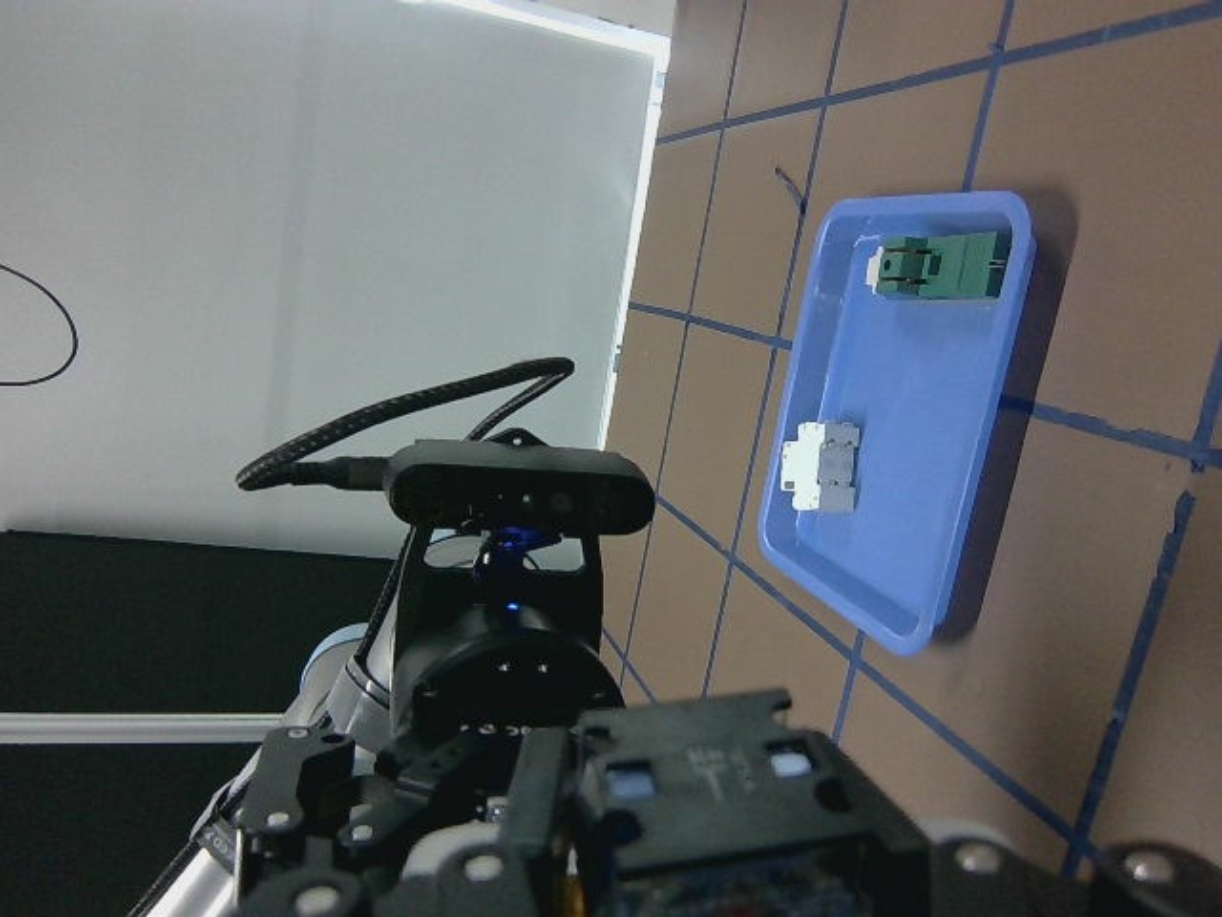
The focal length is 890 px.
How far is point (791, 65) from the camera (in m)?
0.936
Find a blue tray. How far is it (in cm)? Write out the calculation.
Pixel: (909, 371)
Edges: (842, 613), (937, 196)
Size in the image = √((937 − 842)² + (613 − 196)²) = 428 px
Physical size ≈ 33.3 cm
Depth = focal length × physical size / size in the image = 890 × 33.3 / 428 = 69.2 cm
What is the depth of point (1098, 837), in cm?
51.3
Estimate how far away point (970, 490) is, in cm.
61.2
